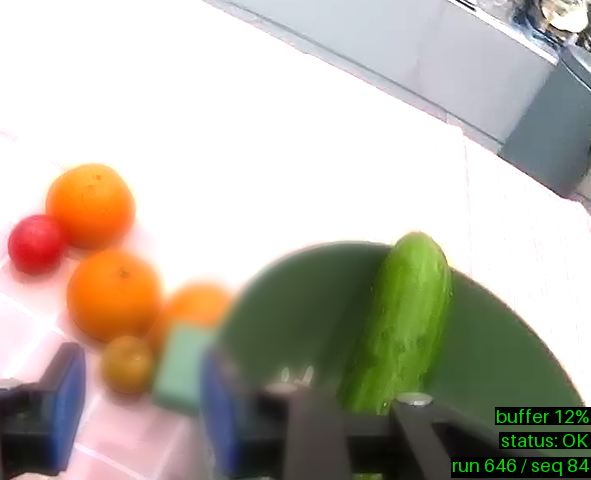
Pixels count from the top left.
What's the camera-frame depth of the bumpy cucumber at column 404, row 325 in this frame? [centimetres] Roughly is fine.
The camera is 24 cm from the bumpy cucumber at column 404, row 325.
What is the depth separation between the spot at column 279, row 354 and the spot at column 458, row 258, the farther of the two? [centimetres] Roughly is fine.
Estimated 17 cm.
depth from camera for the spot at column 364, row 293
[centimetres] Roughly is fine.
I'd say 28 cm.
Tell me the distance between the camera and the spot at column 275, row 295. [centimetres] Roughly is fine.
Depth: 25 cm.
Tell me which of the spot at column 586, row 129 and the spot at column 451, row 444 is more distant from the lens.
The spot at column 586, row 129 is the more distant one.
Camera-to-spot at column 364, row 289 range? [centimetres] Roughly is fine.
28 cm, roughly.
